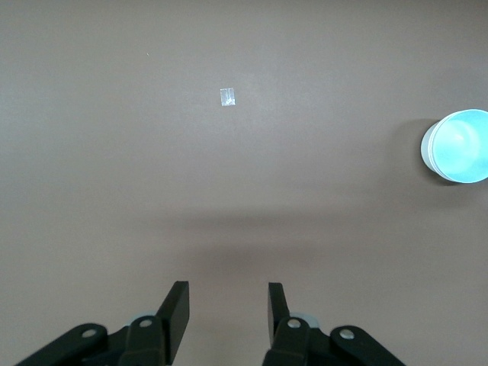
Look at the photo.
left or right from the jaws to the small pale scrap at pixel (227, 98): left
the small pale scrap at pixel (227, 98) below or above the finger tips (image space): above
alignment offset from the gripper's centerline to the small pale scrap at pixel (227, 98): left by 2.4 centimeters; up by 18.7 centimeters
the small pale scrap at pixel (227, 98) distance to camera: 53.1 centimeters
